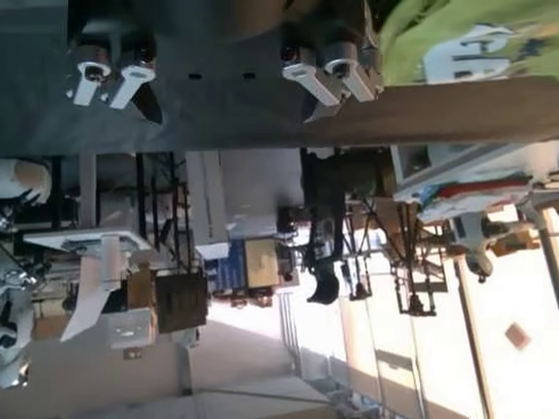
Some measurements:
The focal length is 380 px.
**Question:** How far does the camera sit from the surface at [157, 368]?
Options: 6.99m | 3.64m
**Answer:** 6.99m

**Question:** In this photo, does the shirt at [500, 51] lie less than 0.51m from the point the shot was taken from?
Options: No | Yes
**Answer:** Yes

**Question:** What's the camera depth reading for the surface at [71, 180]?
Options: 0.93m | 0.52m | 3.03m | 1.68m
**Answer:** 3.03m

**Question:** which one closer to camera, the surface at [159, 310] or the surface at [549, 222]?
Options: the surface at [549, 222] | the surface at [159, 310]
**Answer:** the surface at [159, 310]

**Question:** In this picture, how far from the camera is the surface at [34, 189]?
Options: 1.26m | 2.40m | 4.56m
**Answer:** 2.40m

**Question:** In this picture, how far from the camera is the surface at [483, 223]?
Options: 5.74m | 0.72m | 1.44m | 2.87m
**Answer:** 2.87m

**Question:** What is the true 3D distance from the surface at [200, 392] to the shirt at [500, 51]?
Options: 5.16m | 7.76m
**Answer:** 7.76m

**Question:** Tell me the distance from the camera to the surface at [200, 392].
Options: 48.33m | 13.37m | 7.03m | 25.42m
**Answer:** 7.03m

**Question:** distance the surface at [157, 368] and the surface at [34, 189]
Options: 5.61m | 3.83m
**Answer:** 5.61m

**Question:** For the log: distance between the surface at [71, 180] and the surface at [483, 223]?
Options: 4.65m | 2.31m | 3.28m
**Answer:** 3.28m

